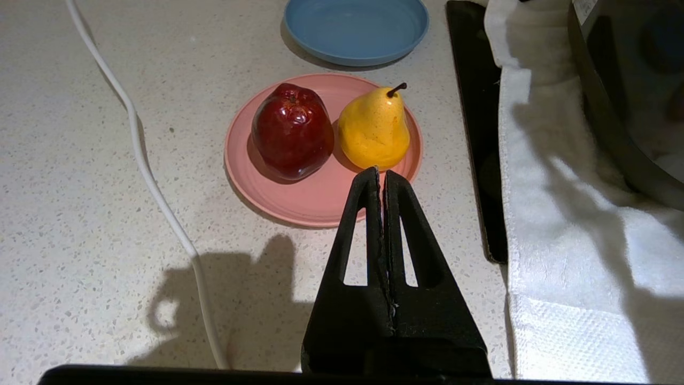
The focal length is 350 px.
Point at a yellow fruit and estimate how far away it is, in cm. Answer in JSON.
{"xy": [371, 123], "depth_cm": 30.6}
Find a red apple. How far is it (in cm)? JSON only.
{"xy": [293, 137], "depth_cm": 28.9}
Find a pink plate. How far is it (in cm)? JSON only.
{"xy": [305, 202], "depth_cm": 33.5}
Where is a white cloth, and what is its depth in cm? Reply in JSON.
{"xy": [597, 238], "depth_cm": 32.0}
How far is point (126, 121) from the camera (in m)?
0.388
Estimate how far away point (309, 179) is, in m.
0.348
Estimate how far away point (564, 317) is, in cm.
28.7
